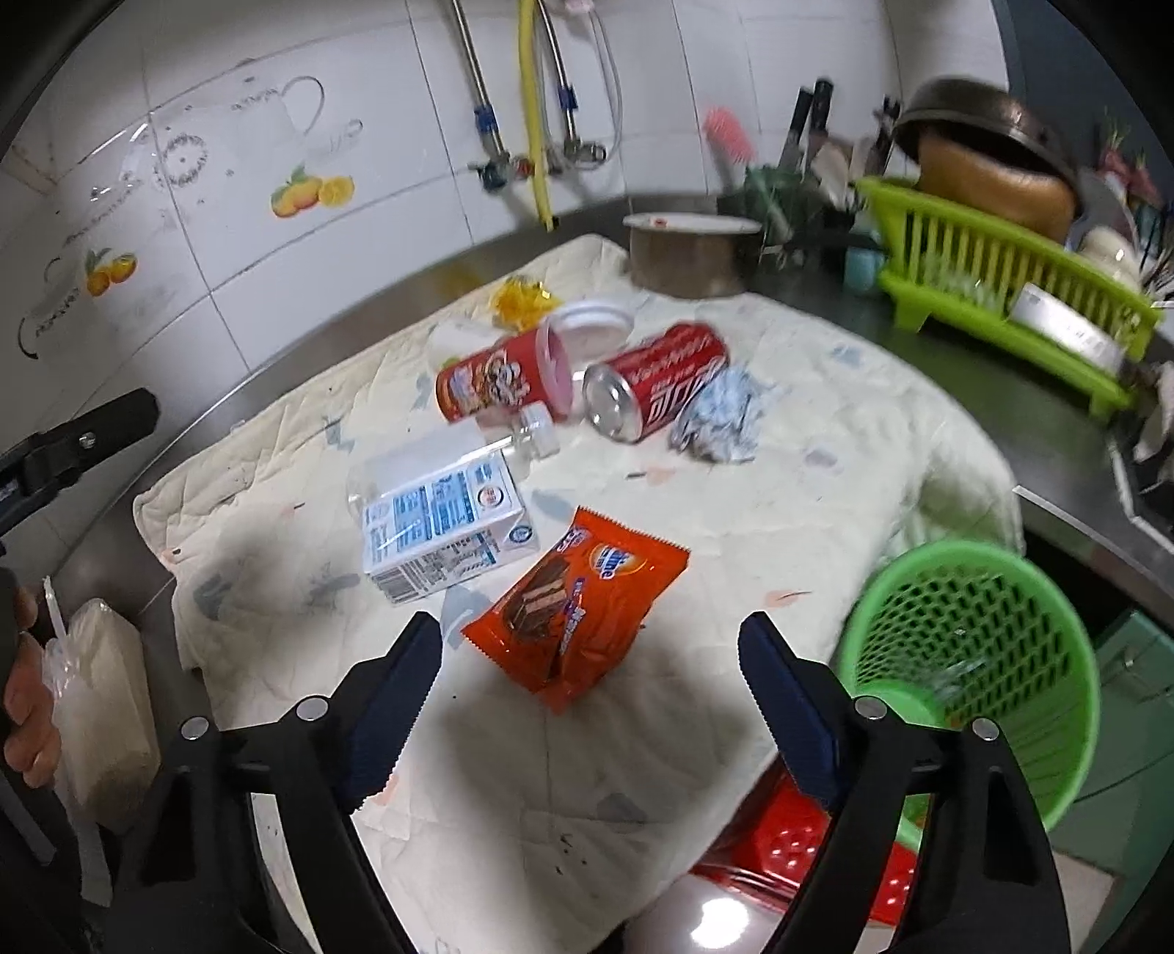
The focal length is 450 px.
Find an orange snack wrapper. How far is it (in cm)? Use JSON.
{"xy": [577, 609], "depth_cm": 21.5}
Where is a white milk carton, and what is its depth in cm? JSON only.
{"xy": [439, 531], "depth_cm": 25.7}
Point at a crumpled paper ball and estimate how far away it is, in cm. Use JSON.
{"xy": [723, 422], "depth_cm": 28.4}
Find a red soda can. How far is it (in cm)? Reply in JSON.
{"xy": [660, 382], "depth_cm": 30.7}
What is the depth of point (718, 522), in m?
0.273
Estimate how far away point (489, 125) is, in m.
0.411
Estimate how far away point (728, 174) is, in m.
0.556
